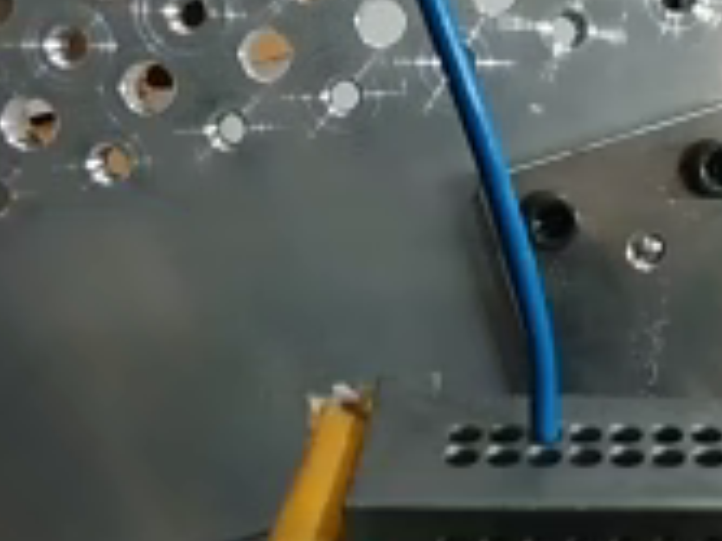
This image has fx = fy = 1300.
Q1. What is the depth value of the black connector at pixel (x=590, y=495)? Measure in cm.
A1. 10.8 cm.

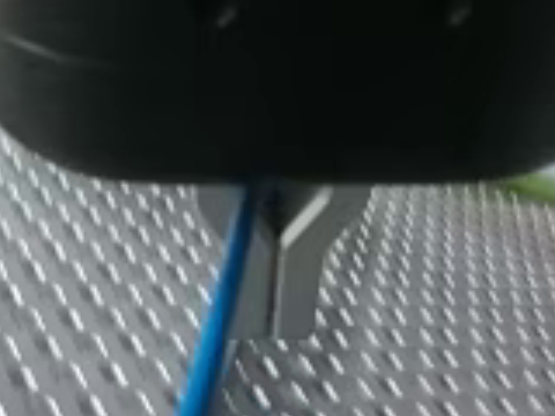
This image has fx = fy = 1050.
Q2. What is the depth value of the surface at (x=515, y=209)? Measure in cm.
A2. 60.9 cm.

